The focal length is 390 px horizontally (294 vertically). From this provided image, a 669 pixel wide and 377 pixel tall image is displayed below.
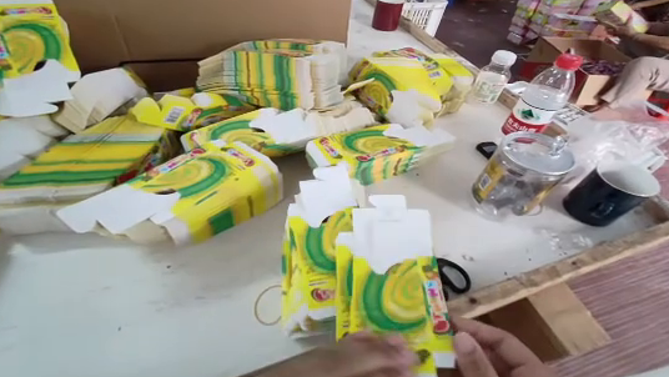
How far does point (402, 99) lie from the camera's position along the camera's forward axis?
0.540 m

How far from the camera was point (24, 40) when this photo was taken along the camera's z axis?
0.439 m

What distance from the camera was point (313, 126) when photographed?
493 millimetres

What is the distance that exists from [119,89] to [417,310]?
497 mm

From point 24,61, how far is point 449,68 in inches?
24.40

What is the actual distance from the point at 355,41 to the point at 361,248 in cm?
81.2

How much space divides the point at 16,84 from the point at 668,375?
2.701 feet

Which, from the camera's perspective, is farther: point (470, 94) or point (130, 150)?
point (470, 94)

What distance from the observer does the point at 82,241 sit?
1.643 feet

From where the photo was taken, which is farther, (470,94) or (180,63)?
(470,94)

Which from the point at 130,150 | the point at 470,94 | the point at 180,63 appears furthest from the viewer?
the point at 470,94

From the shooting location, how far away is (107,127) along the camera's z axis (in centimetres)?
51.9

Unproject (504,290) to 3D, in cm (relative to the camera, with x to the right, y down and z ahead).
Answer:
(18.1, 13.9, 43.7)

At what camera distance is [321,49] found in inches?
20.32

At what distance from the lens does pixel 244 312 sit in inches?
17.26

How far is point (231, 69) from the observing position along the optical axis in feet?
1.629

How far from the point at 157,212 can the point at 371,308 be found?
0.759 feet

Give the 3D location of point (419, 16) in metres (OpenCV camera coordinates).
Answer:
(0.319, -0.851, 1.287)

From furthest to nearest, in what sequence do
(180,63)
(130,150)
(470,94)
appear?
(470,94) → (180,63) → (130,150)

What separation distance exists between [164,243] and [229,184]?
119 mm

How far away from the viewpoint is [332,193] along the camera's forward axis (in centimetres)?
43.3

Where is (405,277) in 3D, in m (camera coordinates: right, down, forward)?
(0.061, 0.094, 0.347)
